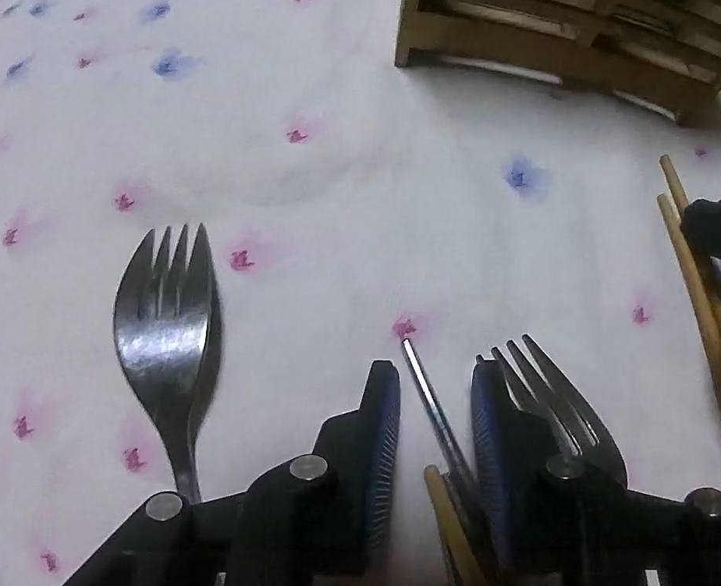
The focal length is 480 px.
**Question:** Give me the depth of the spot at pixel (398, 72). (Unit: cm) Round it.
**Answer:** ~20 centimeters

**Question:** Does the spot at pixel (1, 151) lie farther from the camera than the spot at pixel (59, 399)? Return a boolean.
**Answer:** true

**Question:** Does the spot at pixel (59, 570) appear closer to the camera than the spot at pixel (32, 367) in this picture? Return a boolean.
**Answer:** true

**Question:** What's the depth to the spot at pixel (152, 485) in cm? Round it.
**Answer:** ~14 centimeters

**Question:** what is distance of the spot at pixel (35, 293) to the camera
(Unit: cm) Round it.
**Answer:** ~16 centimeters

